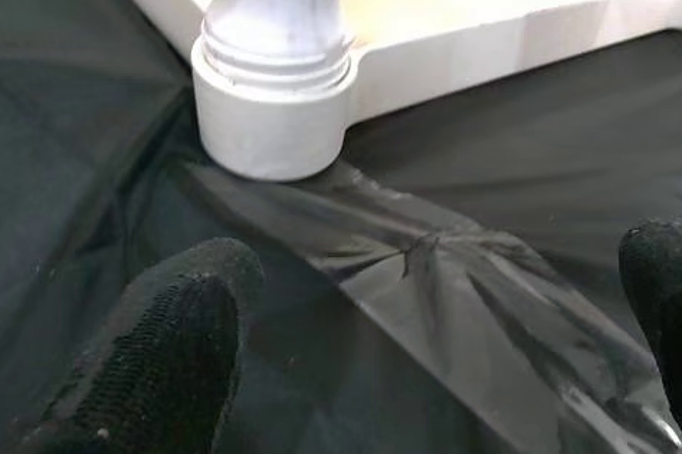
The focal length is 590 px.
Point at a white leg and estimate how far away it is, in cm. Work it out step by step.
Pixel: (271, 53)
Edges: (204, 17), (339, 15)
Apparent size = √((339 - 204)² + (17 - 15)²) = 135 px
True size ≈ 4.6 cm
Depth = focal length × true size / apparent size = 590 × 4.6 / 135 = 20.1 cm
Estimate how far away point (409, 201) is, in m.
0.228
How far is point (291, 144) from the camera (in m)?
0.212
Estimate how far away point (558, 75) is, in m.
0.341
